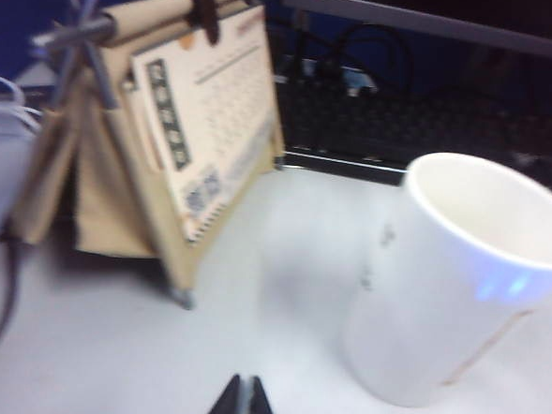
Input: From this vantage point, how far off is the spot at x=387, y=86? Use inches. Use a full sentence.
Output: In this image, the depth of the spot at x=387, y=86 is roughly 22.7 inches.
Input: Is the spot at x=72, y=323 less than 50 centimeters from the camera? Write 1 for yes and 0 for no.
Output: 1
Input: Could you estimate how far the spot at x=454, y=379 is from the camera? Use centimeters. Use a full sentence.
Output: In this image, the depth of the spot at x=454, y=379 is roughly 22.5 centimeters.
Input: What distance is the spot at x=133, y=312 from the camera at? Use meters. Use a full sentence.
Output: From the lens, the spot at x=133, y=312 is about 0.252 meters away.
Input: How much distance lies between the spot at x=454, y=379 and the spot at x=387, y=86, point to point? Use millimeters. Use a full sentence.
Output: Going straight from the spot at x=454, y=379 to the spot at x=387, y=86 covers 440 millimeters.
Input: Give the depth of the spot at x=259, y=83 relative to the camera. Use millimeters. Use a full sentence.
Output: The z-distance from the camera to the spot at x=259, y=83 is 342 millimeters.
